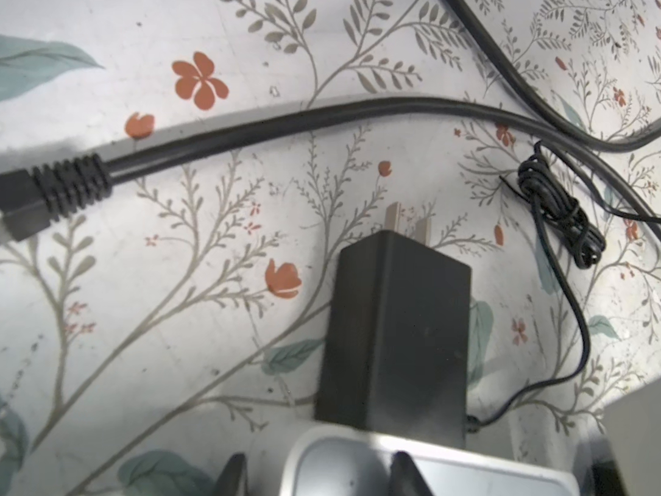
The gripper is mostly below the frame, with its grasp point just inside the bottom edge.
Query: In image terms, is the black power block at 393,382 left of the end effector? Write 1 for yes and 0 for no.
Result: 0
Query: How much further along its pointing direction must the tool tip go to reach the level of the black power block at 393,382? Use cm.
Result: 1.4 centimeters
